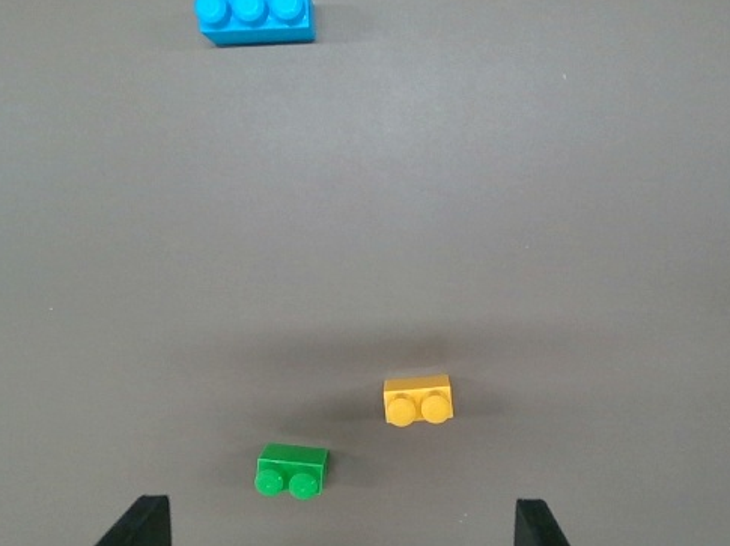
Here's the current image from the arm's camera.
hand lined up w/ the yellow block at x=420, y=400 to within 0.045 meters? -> no
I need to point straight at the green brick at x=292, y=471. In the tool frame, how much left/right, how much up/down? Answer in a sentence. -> The alignment correction needed for the green brick at x=292, y=471 in the gripper's own frame is 0.072 meters to the left and 0.135 meters down.
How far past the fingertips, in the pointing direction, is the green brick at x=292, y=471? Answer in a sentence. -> Moving straight along its axis, the tool tip reaches the level of the green brick at x=292, y=471 after 0.356 meters.
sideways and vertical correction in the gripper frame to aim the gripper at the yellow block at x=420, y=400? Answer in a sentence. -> The sideways and vertical offset from the gripper's axis to the yellow block at x=420, y=400 is 0.045 meters to the right and 0.072 meters down.
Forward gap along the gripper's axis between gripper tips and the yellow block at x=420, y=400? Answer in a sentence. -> The yellow block at x=420, y=400 lies ahead of the gripper tips, along the gripper axis, by 0.369 meters.
